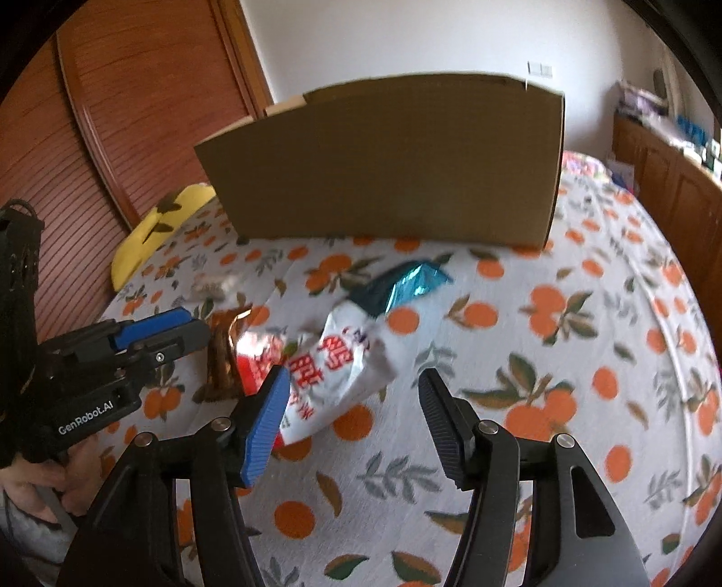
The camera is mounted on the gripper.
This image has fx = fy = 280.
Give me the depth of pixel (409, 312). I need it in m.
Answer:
around 0.173 m
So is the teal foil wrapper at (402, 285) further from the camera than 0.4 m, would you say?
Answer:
no
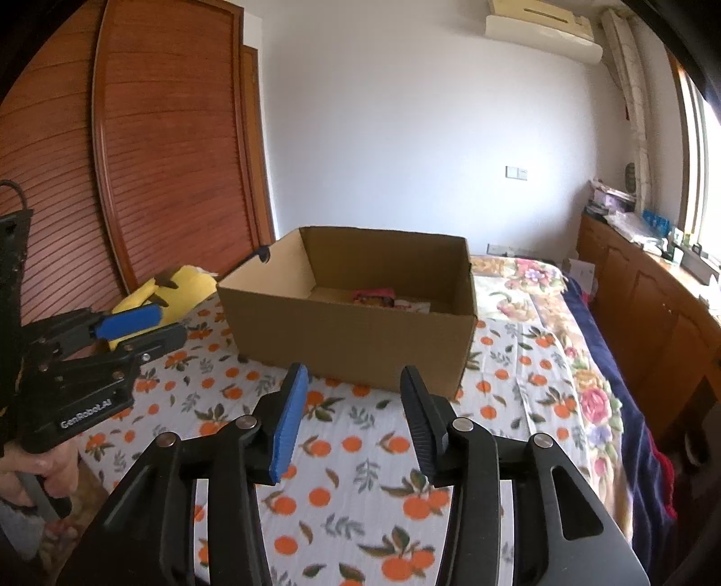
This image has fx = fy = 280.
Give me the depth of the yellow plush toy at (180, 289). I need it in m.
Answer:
around 0.647 m
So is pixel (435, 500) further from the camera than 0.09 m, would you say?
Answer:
yes
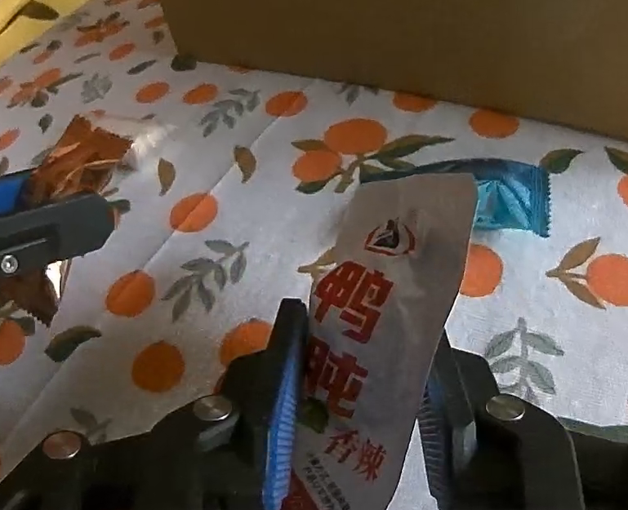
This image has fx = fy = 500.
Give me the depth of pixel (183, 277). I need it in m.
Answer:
around 0.177 m
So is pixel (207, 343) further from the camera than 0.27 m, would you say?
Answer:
no
